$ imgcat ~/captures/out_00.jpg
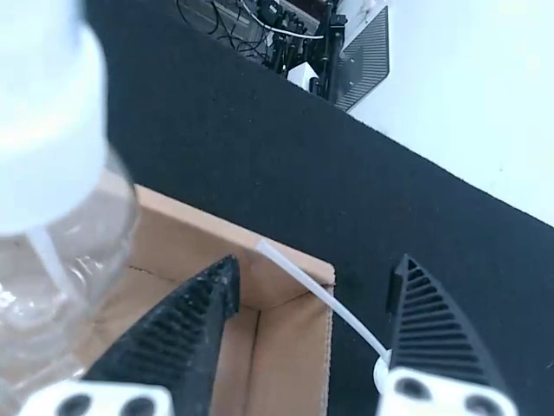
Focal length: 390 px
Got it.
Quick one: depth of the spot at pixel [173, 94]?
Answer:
179 mm.
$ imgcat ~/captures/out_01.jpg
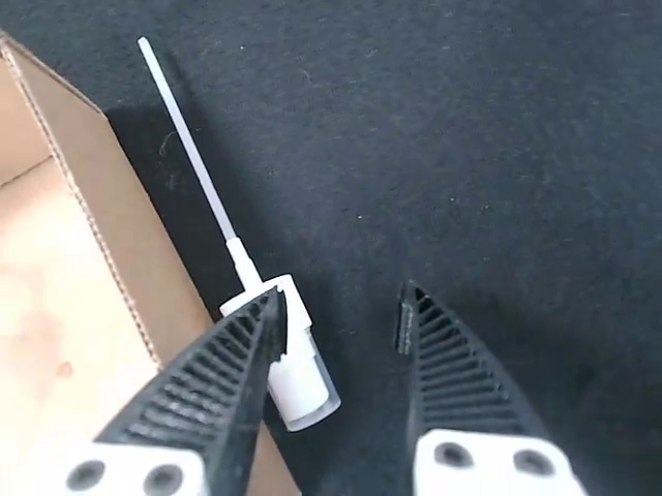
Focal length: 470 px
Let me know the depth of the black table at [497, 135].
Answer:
165 mm.
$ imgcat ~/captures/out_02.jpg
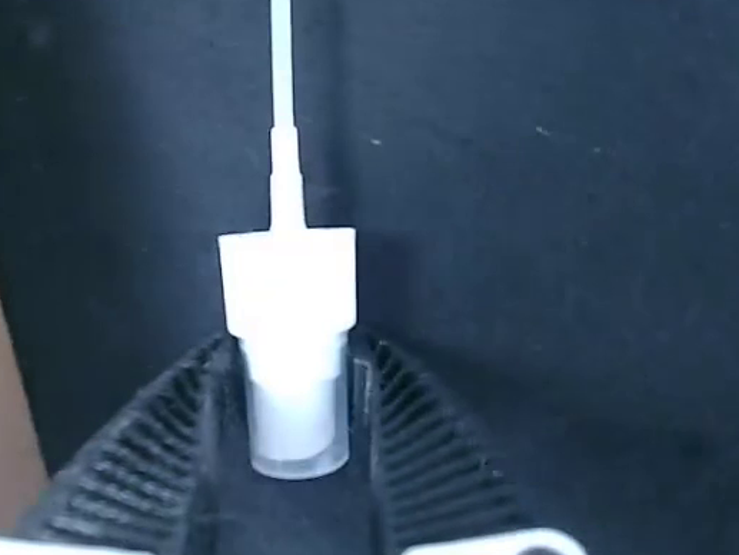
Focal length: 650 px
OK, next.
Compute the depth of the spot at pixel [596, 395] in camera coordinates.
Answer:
125 mm.
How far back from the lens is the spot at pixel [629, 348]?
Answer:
122 mm.
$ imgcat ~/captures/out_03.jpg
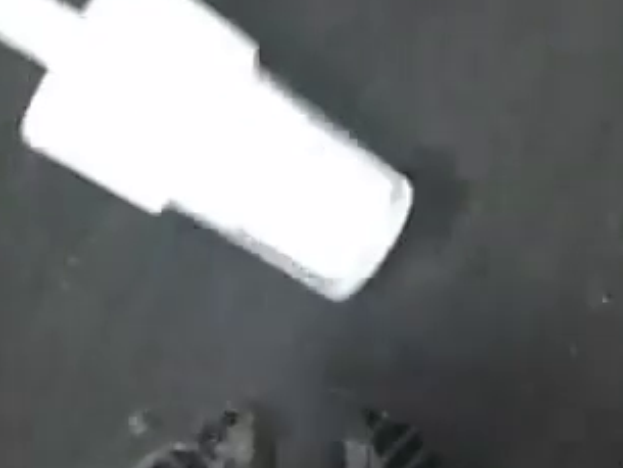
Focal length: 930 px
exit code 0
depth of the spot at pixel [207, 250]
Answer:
126 mm.
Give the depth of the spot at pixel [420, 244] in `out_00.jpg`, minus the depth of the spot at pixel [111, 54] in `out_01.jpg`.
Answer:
30 mm.
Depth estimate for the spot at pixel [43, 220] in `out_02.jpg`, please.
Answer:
136 mm.
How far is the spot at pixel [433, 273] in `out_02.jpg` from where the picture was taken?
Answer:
124 mm.
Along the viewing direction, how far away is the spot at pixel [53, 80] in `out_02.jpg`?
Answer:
128 mm.
